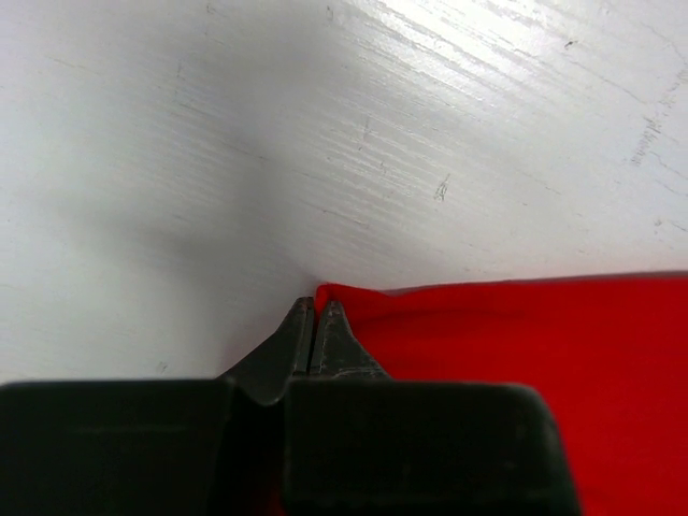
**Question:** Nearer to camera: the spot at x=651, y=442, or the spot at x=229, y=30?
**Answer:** The spot at x=229, y=30.

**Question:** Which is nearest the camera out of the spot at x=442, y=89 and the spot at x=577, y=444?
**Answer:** The spot at x=442, y=89.

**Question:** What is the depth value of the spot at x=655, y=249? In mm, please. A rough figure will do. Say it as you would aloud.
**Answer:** One hundred fifty-two millimetres.

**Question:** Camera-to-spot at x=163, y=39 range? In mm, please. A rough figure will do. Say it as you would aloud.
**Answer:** One hundred eleven millimetres.

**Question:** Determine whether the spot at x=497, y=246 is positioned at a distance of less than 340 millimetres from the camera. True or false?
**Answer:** True.

